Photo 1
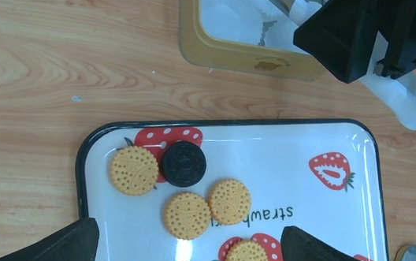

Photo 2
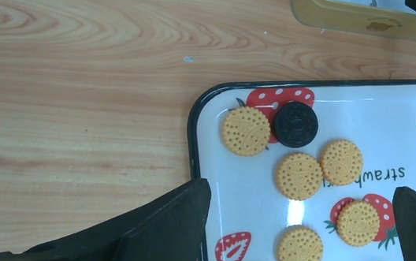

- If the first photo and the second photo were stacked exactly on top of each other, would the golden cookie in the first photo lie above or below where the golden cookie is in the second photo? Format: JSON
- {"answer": "below"}
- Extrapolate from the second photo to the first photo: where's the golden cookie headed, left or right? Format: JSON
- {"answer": "left"}
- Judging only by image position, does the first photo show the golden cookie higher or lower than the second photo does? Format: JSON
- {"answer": "lower"}
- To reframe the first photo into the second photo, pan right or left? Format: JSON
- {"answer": "left"}
